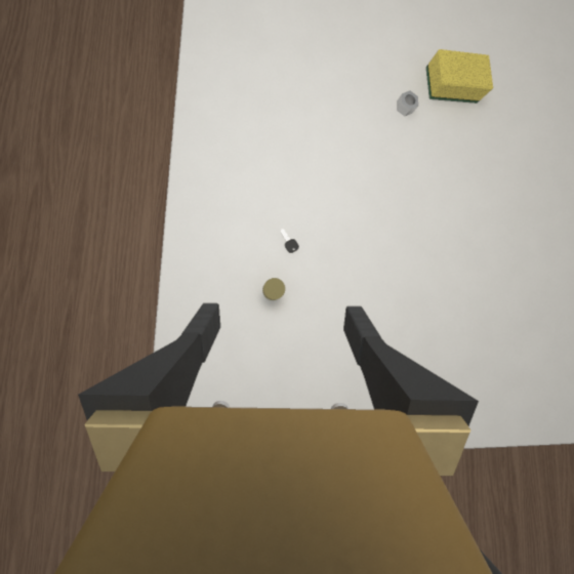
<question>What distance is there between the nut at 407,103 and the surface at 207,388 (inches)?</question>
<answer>23.8</answer>
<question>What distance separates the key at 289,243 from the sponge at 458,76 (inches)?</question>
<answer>16.9</answer>
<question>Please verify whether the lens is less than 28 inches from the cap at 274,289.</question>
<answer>yes</answer>
